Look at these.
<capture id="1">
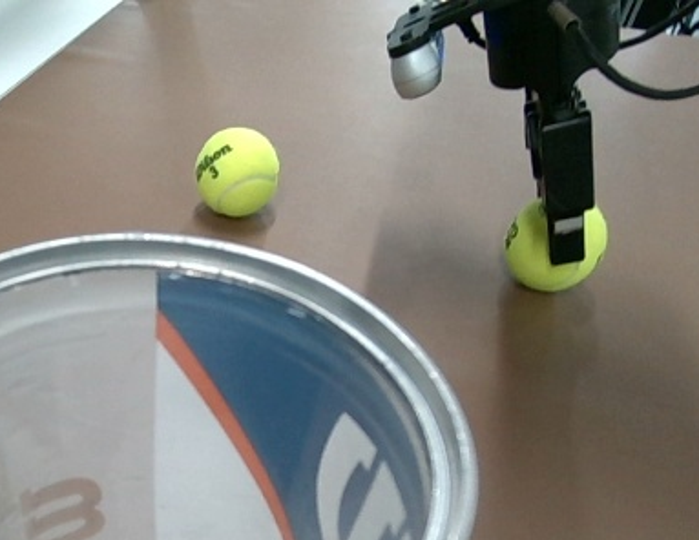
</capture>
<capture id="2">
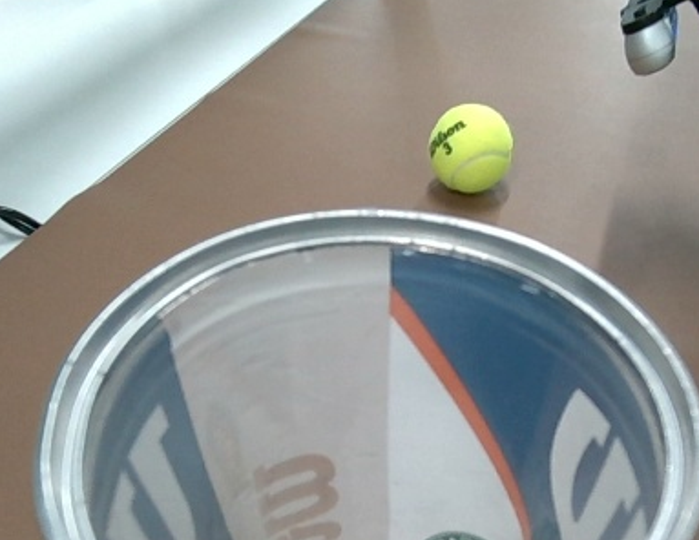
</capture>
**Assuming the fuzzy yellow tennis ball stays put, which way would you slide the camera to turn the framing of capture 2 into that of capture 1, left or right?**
right

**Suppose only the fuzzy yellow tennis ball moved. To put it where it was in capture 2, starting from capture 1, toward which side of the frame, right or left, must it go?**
right

